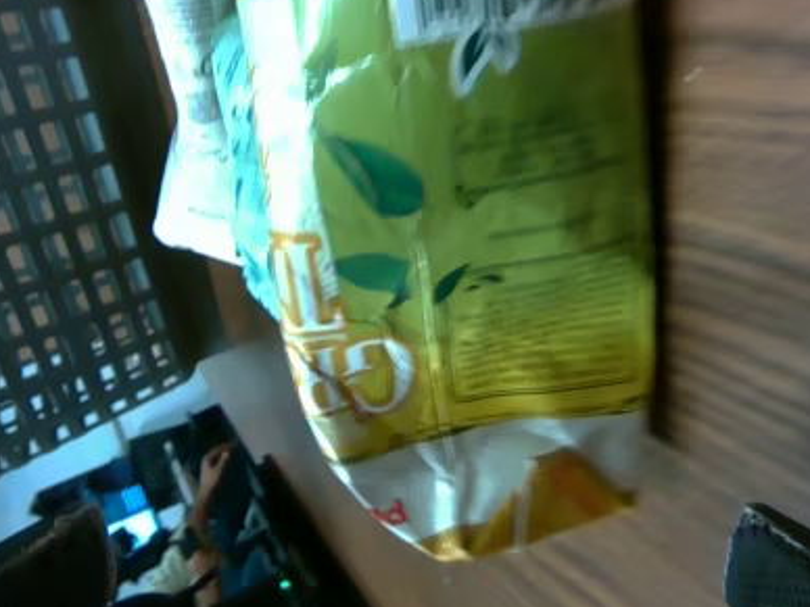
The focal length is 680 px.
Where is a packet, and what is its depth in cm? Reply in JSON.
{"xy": [437, 30], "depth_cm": 8.6}
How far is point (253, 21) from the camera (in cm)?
9.5
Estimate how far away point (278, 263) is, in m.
0.11
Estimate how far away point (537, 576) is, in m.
0.19
